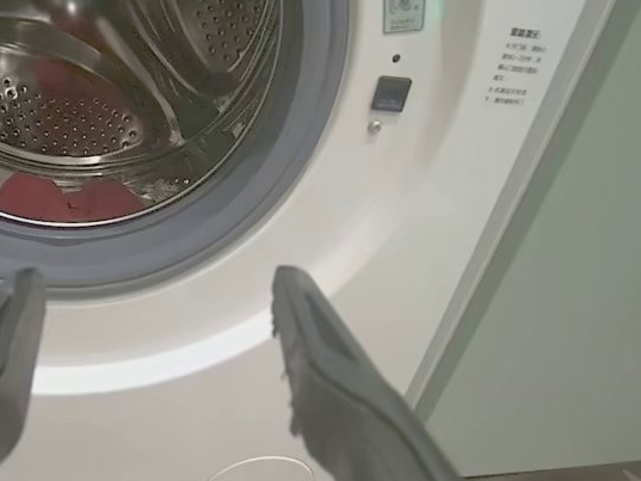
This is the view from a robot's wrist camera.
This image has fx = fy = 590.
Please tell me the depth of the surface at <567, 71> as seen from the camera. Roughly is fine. 42 cm
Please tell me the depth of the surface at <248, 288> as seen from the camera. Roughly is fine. 45 cm
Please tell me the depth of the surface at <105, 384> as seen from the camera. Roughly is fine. 44 cm
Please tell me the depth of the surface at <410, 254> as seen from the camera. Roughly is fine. 45 cm
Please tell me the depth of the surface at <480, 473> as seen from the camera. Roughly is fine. 69 cm
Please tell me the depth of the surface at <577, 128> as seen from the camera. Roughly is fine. 44 cm
